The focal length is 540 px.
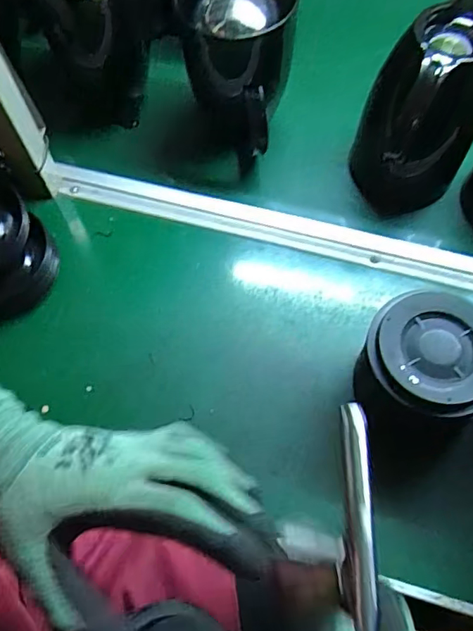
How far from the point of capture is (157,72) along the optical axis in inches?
28.87

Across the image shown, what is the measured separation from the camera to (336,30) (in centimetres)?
84.4

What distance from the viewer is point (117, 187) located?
671 mm

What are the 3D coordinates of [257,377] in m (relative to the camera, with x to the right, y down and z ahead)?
(0.022, 0.067, 0.587)

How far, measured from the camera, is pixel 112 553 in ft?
1.351

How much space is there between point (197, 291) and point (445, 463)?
318 millimetres

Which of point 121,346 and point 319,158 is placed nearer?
point 121,346

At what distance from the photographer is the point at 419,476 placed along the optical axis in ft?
1.758

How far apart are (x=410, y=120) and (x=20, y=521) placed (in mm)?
463

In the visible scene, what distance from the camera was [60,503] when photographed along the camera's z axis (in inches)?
10.53

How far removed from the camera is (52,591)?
260 mm

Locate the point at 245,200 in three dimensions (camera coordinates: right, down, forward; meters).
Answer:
(0.010, -0.137, 0.652)

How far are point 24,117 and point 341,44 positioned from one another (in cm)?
50.8

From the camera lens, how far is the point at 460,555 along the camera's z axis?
51.2 cm

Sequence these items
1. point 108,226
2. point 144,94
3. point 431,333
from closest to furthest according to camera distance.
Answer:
point 431,333 → point 108,226 → point 144,94

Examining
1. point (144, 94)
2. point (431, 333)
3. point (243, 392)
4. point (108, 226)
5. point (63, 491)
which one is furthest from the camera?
point (144, 94)

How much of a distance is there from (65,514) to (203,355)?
34.2cm

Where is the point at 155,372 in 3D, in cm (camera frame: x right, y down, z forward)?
(-9.0, 6.3, 60.0)

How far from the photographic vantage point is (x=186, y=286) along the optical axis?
0.631 m

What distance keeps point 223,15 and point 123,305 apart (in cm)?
32.4

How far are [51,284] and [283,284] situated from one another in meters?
0.272

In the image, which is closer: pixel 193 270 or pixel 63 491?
pixel 63 491

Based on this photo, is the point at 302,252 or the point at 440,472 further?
the point at 302,252
